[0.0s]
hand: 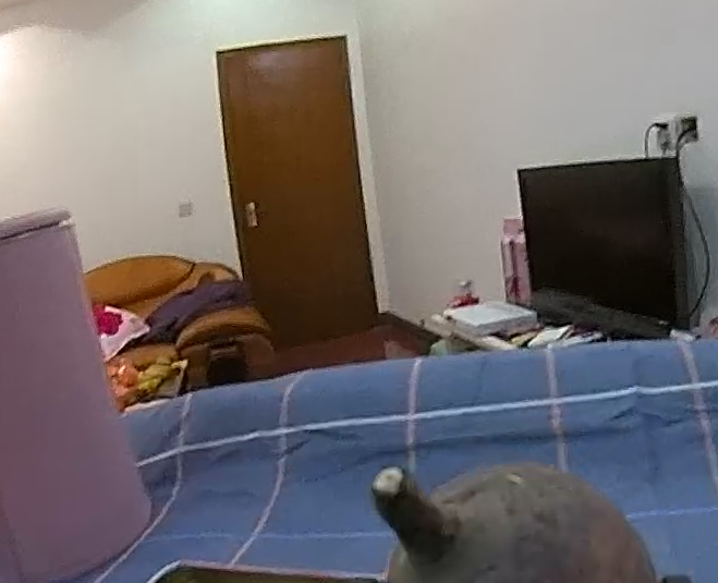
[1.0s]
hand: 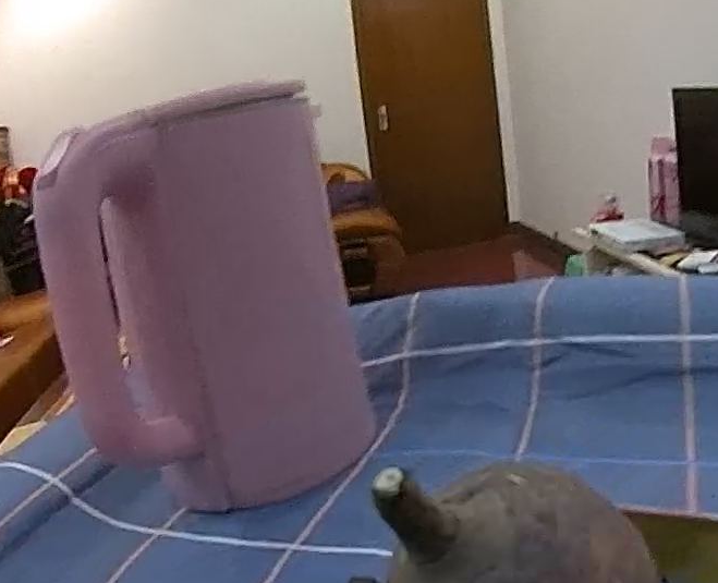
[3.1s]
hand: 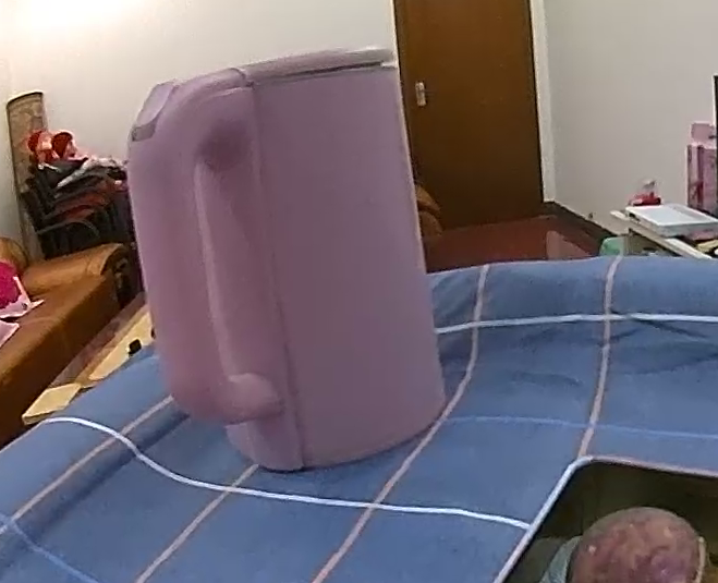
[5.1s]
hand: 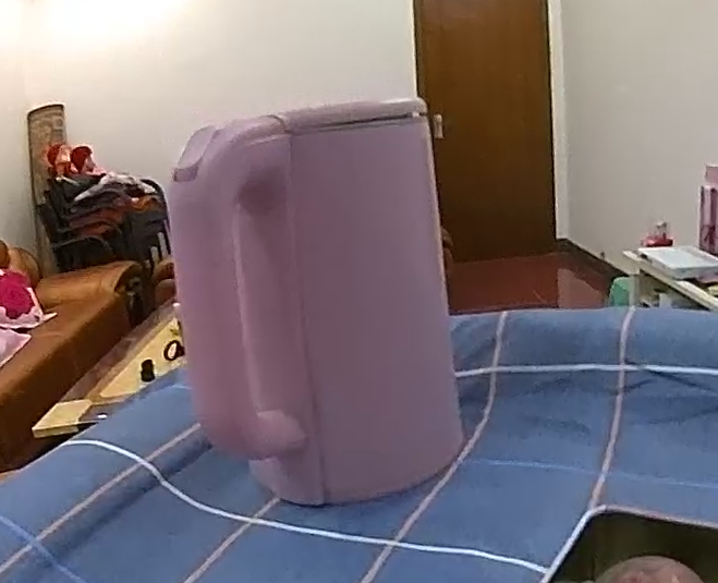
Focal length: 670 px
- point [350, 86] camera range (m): 4.2
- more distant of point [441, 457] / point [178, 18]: point [178, 18]
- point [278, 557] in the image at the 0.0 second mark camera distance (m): 0.3
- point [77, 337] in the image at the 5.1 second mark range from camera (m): 2.6
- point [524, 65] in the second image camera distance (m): 3.9
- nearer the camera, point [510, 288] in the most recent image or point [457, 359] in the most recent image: point [457, 359] in the most recent image
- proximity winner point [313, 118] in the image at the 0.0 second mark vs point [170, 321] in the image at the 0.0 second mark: point [170, 321] in the image at the 0.0 second mark
